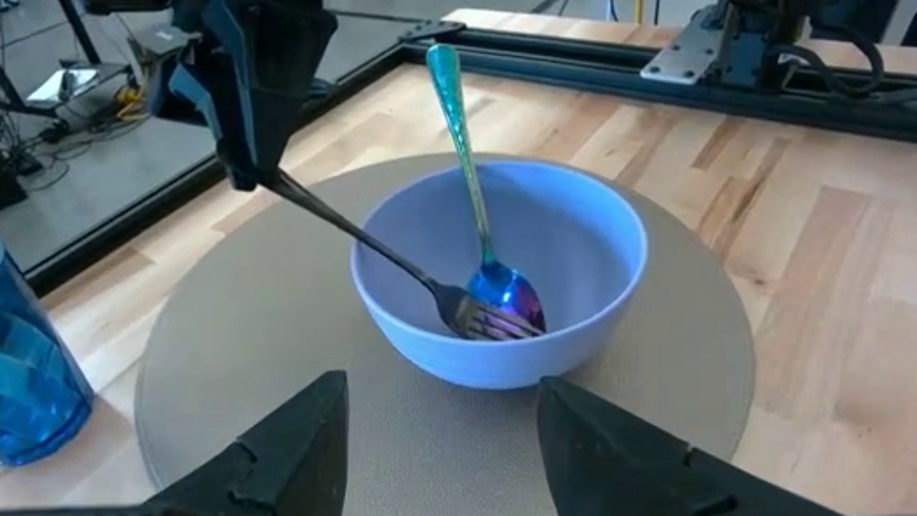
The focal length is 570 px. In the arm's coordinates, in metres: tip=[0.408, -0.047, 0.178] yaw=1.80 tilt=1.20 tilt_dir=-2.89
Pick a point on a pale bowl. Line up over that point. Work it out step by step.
Pale bowl: at (602, 243)
Spot straight below the gripper: below the picture
Offset right in the picture ≈ 0.096 m
Offset up in the picture ≈ 0.181 m
Picture right, in the arm's axes = (cos(yaw), sin(yaw)) = (cos(1.80), sin(1.80)) = (-0.227, 0.974)
Picture up, in the arm's axes = (-sin(yaw), cos(yaw)) = (-0.974, -0.227)
Move = offset right × picture right + offset up × picture up = 0.096 × (-0.227, 0.974) + 0.181 × (-0.974, -0.227) = (-0.198, 0.052) m
Goal = tip + move = (0.408, -0.047) + (-0.198, 0.052) = (0.210, 0.005) m
Length of the move = √((-0.198)² + 0.052²) = 0.205 m
Lined up already (within 0.02 m)? 0.205 ≥ 0.02, so no
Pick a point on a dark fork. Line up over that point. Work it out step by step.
Dark fork: at (455, 307)
Spot straight below the gripper: below the picture
Offset right in the picture ≈ 0.015 m
Offset up in the picture ≈ 0.161 m
Picture right, in the arm's axes = (cos(yaw), sin(yaw)) = (cos(1.80), sin(1.80)) = (-0.227, 0.974)
Picture up, in the arm's axes = (-sin(yaw), cos(yaw)) = (-0.974, -0.227)
Move = offset right × picture right + offset up × picture up = 0.015 × (-0.227, 0.974) + 0.161 × (-0.974, -0.227) = (-0.160, -0.022) m
Goal = tip + move = (0.408, -0.047) + (-0.160, -0.022) = (0.248, -0.069) m
Length of the move = √((-0.160)² + (-0.022)²) = 0.162 m
Lined up already (within 0.02 m)? 0.162 ≥ 0.02, so no
